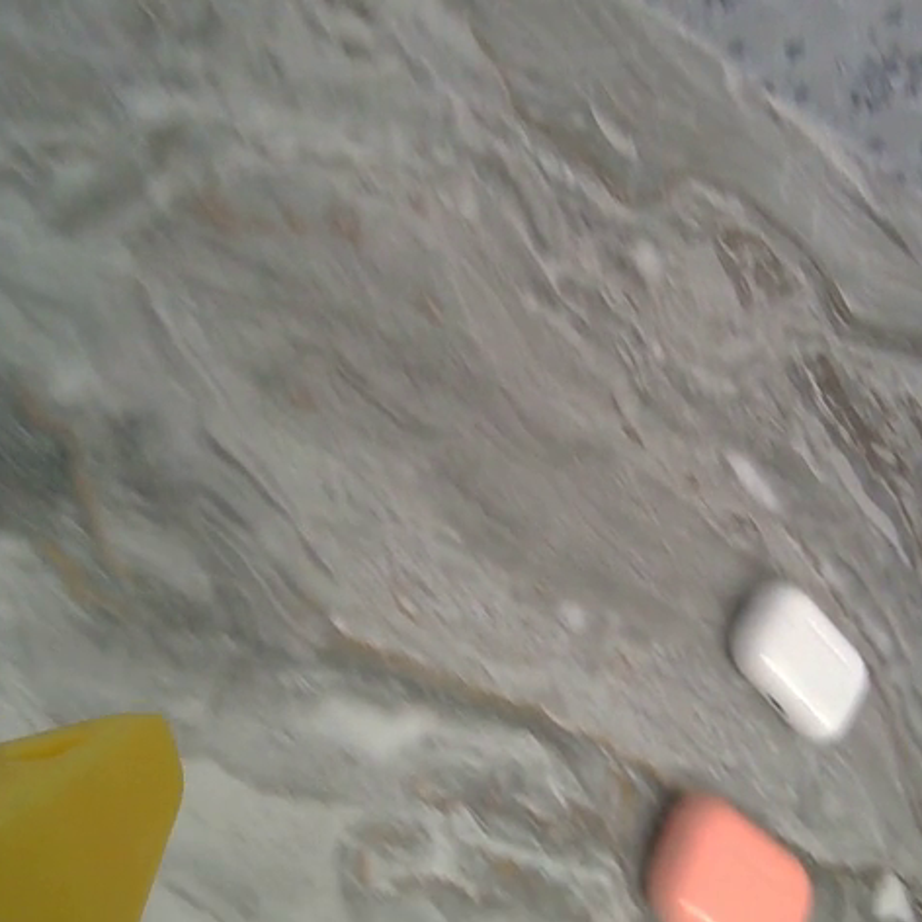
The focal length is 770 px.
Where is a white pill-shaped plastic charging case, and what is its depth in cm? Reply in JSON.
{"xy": [792, 653], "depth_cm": 29.5}
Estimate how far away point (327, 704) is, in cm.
22.9
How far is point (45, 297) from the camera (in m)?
0.228
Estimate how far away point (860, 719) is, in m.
0.328
